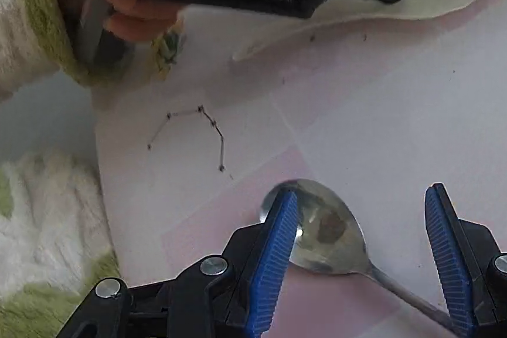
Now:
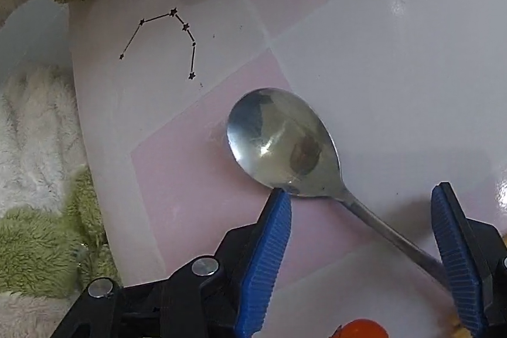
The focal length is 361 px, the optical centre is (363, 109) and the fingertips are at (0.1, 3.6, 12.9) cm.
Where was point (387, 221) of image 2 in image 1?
[410, 289]
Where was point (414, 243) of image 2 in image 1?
[436, 306]
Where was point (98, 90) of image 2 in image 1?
[125, 177]
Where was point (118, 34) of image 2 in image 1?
[145, 126]
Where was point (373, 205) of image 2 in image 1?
[397, 277]
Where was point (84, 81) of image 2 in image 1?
[109, 168]
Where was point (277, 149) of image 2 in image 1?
[308, 233]
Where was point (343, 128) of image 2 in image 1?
[367, 212]
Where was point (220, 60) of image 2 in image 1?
[249, 154]
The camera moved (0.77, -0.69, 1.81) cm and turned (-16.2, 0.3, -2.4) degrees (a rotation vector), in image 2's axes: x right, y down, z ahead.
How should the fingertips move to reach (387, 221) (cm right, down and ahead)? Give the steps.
In image 1: (410, 289)
Lens distortion: too large to triangulate
Estimated depth ≈ 12.7 cm
Right of the camera ≈ 0.9 cm
Down from the camera ≈ 4.1 cm
Offset = (right, down, depth) - fingertips = (0.9, 4.1, 12.7) - (0.1, 3.6, 12.9) = (0.8, 0.5, -0.2) cm
Between the fingers? yes
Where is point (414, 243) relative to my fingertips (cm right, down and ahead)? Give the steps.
In image 1: (436, 306)
Lens distortion: too large to triangulate
Estimated depth ≈ 12.3 cm
Right of the camera ≈ 1.8 cm
Down from the camera ≈ 4.8 cm
Offset = (right, down, depth) - fingertips = (1.8, 4.8, 12.3) - (0.1, 3.6, 12.9) = (1.7, 1.2, -0.6) cm
Between the fingers? yes
